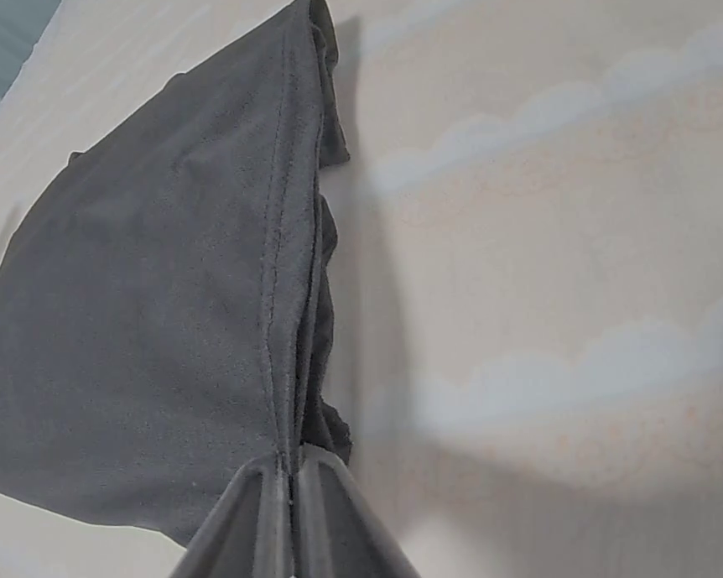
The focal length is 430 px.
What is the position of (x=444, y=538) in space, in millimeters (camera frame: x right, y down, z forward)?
(21, 60, 101)

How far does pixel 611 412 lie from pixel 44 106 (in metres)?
0.700

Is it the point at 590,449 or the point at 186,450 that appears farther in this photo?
the point at 186,450

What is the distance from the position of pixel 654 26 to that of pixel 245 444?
0.591ft

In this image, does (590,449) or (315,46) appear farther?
(315,46)

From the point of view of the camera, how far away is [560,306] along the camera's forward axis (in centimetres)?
10.7

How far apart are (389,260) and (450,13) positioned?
0.352 feet

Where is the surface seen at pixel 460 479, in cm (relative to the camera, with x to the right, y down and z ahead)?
(2.5, 4.6, 10.4)

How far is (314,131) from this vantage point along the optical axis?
5.79 inches

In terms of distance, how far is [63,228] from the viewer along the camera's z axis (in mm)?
227

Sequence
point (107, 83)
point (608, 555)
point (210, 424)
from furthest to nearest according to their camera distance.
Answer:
point (107, 83), point (210, 424), point (608, 555)

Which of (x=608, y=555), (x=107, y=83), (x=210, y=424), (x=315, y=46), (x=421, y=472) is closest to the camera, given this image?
(x=608, y=555)

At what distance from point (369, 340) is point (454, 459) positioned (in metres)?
0.041

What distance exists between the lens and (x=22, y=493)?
174mm

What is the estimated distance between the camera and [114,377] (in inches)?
6.34

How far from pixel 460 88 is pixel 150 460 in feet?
0.558

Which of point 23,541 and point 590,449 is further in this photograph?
point 23,541

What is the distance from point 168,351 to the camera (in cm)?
15.1

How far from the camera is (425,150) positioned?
142 millimetres

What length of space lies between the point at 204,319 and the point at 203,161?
0.072m

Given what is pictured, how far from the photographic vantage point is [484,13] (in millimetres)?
147

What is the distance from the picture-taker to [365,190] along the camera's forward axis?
149 millimetres

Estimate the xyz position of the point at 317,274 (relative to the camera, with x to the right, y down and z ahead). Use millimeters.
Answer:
(-13, -4, 127)
